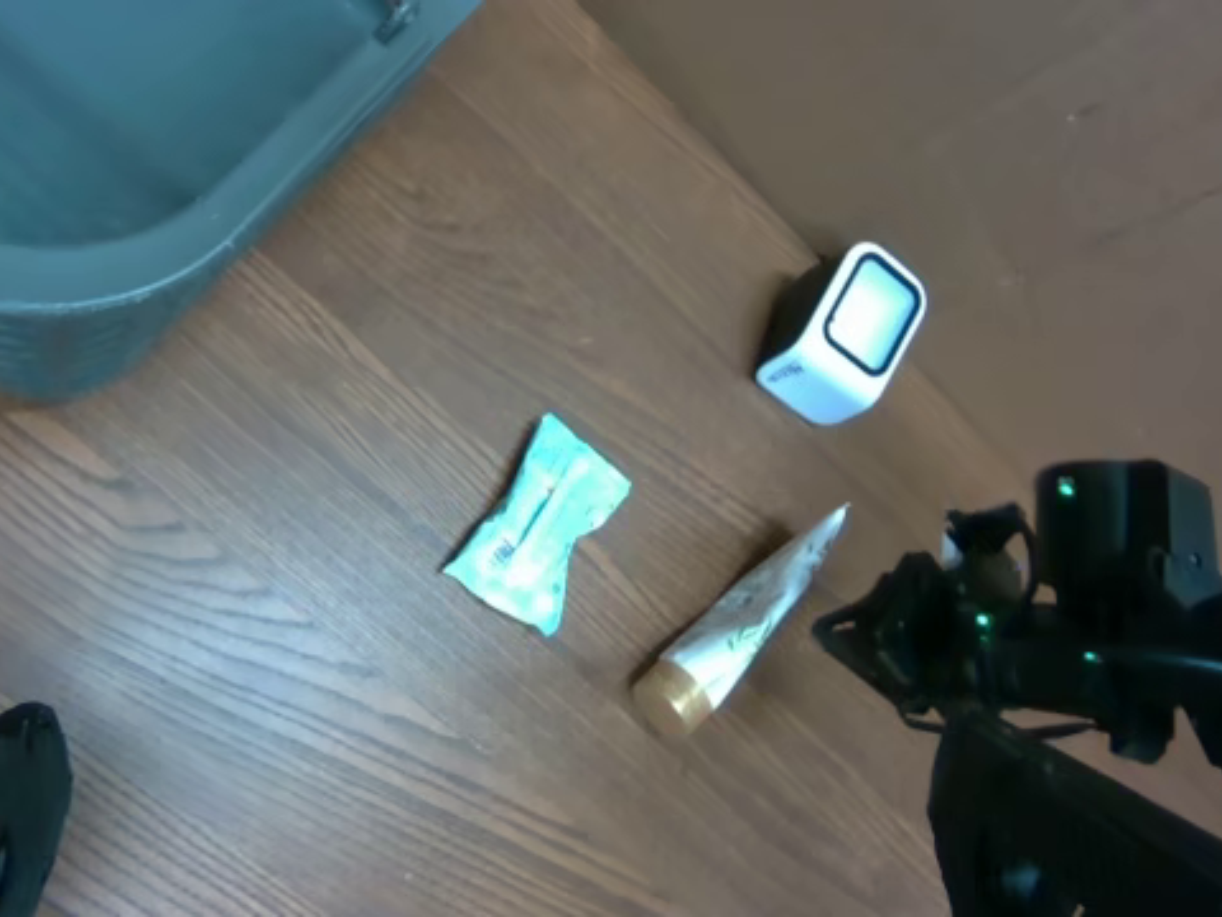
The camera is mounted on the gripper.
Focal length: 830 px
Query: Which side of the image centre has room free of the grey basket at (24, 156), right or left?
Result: right
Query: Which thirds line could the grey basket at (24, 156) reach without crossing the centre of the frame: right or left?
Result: left
